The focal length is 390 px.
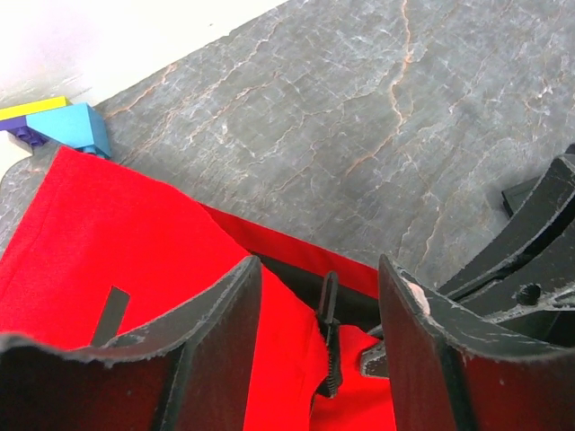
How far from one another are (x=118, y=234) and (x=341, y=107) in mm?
222

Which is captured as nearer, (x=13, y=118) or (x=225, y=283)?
(x=225, y=283)

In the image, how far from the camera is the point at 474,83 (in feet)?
1.214

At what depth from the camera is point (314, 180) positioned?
1.150ft

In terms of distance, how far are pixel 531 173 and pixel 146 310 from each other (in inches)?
14.11

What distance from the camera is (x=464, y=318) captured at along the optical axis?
84 mm

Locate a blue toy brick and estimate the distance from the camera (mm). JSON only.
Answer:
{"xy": [73, 126], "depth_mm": 330}

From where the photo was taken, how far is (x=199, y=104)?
36.7 cm

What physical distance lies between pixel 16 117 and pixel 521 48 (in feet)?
1.547

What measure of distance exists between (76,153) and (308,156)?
185mm

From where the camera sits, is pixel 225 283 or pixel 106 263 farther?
pixel 106 263

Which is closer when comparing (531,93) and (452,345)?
(452,345)

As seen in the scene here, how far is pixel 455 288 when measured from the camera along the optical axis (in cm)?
15.6

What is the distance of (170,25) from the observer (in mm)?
369

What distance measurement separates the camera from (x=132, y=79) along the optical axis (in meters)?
0.373

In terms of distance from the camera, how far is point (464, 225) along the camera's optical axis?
33.9 cm

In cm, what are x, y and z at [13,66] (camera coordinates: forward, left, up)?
(32.9, 21.7, 11.8)

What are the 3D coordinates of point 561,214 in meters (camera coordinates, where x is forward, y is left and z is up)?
(0.130, -0.098, 0.000)
